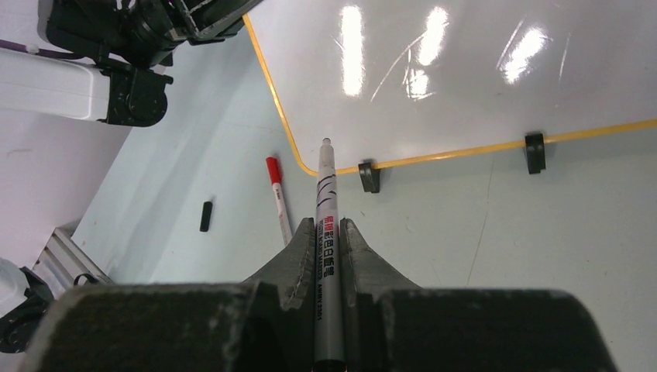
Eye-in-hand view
<question>Depth check: is the point at (340, 137) in front of the point at (34, 261) from the camera's point of view? Reply YES or NO.</question>
<answer>YES</answer>
<question>So is the point at (606, 201) further from the camera than 40 cm, would you say? Reply YES or NO.</question>
<answer>NO</answer>
<question>how far is the point at (385, 173) from the point at (294, 44) in real life
(Unit: centimetres) No need to be exact.</question>
<answer>16</answer>
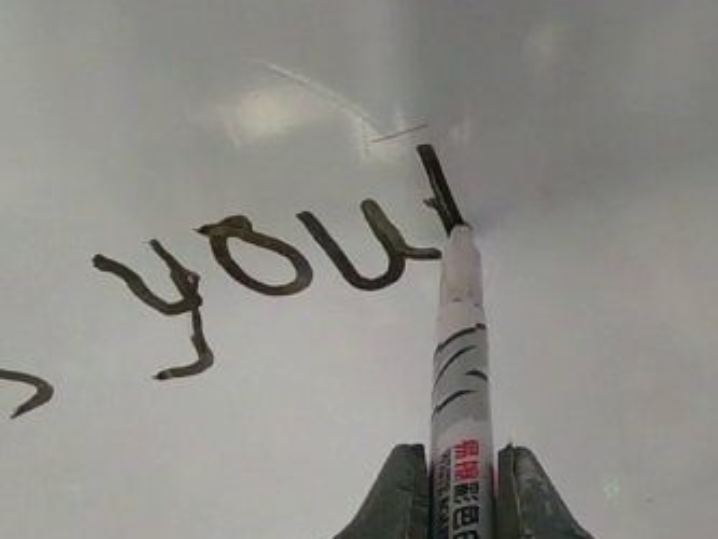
<question>Depth check: is the point at (104, 214) in front of the point at (119, 509) from the camera's point of view? Reply YES or NO.</question>
<answer>YES</answer>
<question>So is the point at (130, 367) further from the camera than 52 cm, would you say? Reply YES or NO.</question>
<answer>NO</answer>
<question>how far is the point at (104, 214) from the point at (714, 143) in real life
(Unit: centimetres) No need to be exact.</question>
<answer>12</answer>
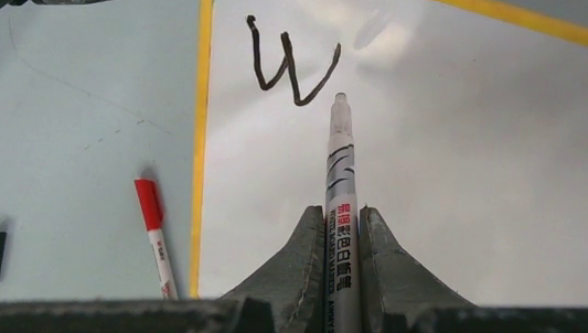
<question>Depth check: is the point at (17, 238) in front of the point at (316, 204) from the camera's point of view? Reply YES or NO.</question>
<answer>NO</answer>
<question>So is the point at (506, 243) further from the camera than 50 cm, would you say? Reply YES or NO.</question>
<answer>NO</answer>
<question>how far is the point at (506, 243) from the point at (157, 219) in real life
(Unit: centimetres) No need to be exact.</question>
<answer>26</answer>
